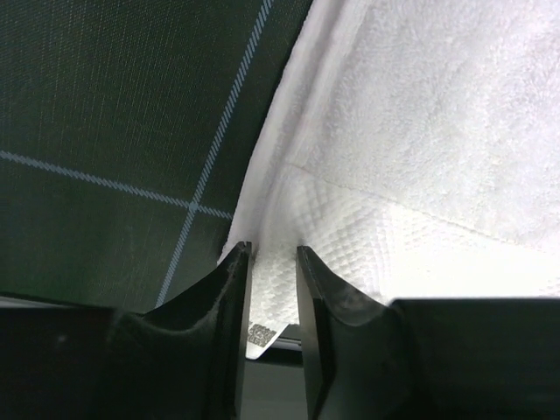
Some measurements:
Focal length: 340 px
For alignment with the white towel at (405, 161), the direction of travel is right.
Seen from the camera, the white towel lies at a depth of 14 cm.
